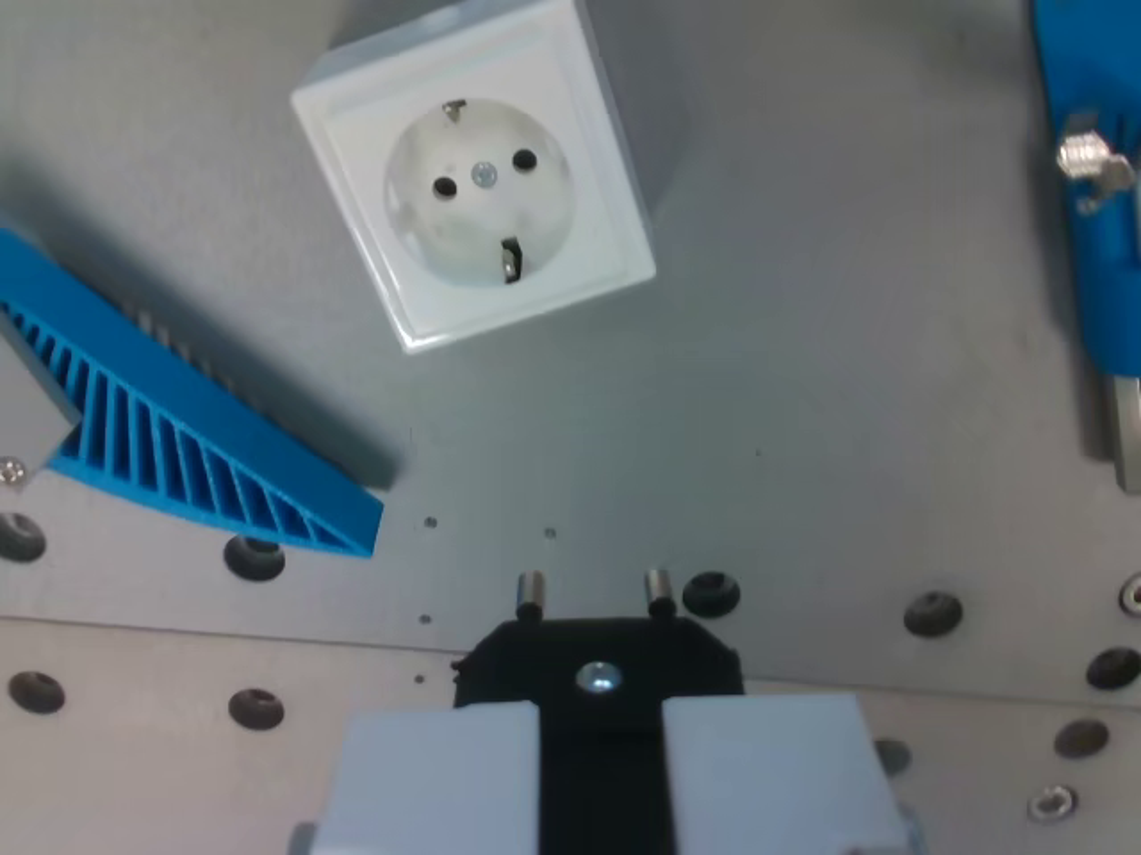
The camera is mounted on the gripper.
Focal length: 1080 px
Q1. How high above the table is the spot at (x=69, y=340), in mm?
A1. Its height is 35 mm.

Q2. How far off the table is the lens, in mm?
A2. It's 276 mm up.

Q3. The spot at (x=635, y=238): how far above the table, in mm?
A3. Its height is 48 mm.

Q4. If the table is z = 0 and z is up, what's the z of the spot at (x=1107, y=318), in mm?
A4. It's 17 mm up.

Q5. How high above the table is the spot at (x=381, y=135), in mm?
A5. Its height is 51 mm.

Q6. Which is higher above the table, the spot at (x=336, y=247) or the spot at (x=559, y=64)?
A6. It's the spot at (x=559, y=64).

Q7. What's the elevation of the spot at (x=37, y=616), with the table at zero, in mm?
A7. Its height is 0 mm.

